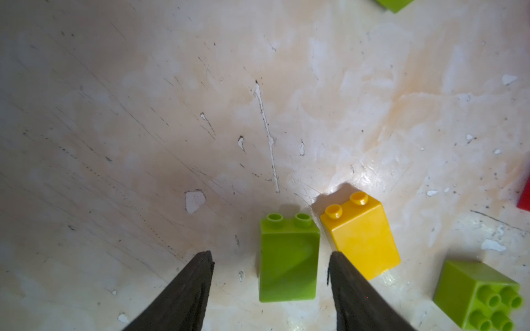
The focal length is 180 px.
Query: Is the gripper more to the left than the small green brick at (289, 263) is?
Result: yep
